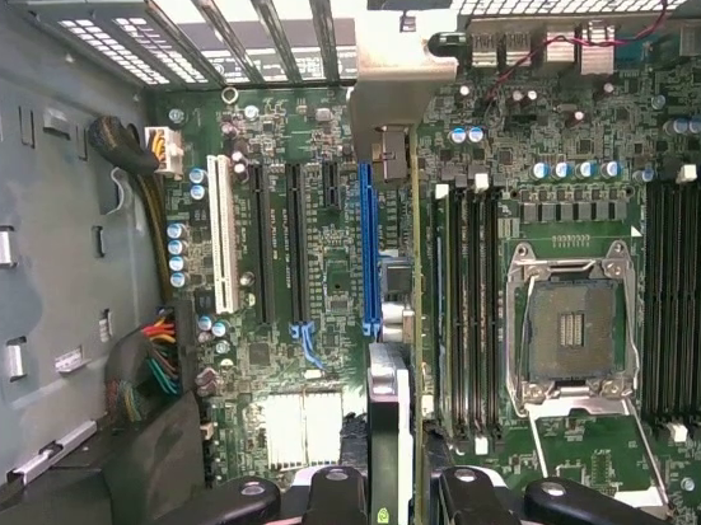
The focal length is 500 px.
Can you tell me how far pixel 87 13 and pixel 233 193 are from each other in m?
0.12

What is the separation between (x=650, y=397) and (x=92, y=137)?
326 millimetres

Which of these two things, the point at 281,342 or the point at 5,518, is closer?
the point at 5,518

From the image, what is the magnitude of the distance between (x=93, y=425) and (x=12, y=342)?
0.190 feet

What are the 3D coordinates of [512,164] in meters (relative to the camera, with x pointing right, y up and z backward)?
(0.091, 0.055, -0.282)

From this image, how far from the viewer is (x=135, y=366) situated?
23.0 centimetres

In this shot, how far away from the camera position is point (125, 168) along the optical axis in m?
0.23

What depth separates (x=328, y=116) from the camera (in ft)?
0.93

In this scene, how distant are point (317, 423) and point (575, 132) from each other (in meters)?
0.22

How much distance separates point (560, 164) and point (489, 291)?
0.08 m

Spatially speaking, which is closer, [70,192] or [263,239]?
[70,192]

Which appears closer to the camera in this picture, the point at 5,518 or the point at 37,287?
the point at 5,518

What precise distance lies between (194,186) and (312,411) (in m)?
0.14

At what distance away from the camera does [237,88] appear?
0.935 feet

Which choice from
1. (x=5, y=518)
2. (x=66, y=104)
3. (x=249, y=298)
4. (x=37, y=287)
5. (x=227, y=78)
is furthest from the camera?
(x=249, y=298)

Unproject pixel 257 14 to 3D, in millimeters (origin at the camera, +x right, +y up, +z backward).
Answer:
(-35, 93, -191)

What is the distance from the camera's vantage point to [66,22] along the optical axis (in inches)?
7.46

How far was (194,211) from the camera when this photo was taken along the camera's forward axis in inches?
11.24

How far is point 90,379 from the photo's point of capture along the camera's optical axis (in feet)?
0.71

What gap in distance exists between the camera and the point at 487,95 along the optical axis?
273 millimetres

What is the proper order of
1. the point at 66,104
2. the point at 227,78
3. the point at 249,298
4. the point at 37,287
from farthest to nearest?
1. the point at 249,298
2. the point at 227,78
3. the point at 66,104
4. the point at 37,287

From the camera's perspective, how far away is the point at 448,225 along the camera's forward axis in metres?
0.26

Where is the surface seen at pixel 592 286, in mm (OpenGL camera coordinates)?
(140, -14, -284)
